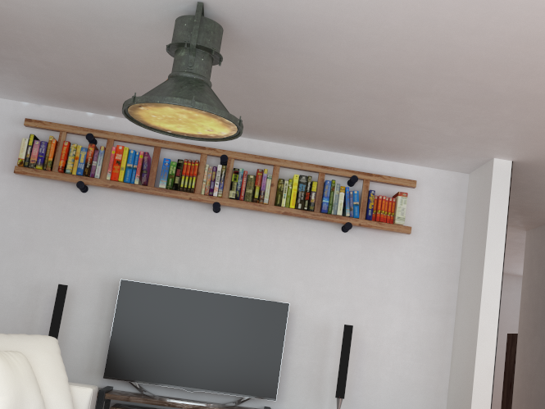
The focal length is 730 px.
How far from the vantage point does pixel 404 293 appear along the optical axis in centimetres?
558

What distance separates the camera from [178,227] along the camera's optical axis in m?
5.55

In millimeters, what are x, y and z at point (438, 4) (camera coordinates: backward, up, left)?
(-3135, 867, -722)

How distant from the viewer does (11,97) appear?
18.3 feet

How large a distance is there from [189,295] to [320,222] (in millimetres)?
1154

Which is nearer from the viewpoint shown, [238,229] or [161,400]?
[161,400]

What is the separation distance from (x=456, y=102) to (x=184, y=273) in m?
2.41

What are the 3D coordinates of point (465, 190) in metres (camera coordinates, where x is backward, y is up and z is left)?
(-5.76, 0.11, -1.54)

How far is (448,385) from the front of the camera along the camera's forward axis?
18.0 ft

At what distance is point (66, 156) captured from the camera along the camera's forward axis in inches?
212

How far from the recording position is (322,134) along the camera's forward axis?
5.32 m

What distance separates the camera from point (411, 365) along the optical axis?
5.48m

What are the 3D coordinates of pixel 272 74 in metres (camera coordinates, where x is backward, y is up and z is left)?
(-4.26, 0.76, 0.00)

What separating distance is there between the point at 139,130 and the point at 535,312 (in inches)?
169

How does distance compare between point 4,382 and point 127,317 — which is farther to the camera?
point 127,317

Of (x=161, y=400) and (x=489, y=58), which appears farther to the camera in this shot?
(x=161, y=400)

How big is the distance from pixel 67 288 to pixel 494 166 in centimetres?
326

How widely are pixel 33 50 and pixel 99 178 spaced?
4.00 ft

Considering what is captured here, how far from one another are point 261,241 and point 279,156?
26.9 inches

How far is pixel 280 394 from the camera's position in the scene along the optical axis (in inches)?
212

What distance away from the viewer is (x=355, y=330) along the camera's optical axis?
5.50 m

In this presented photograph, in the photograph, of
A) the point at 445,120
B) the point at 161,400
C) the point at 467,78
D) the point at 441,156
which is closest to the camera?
the point at 467,78

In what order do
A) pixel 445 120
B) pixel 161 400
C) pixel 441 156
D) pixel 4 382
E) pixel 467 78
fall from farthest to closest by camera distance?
pixel 441 156
pixel 161 400
pixel 445 120
pixel 467 78
pixel 4 382
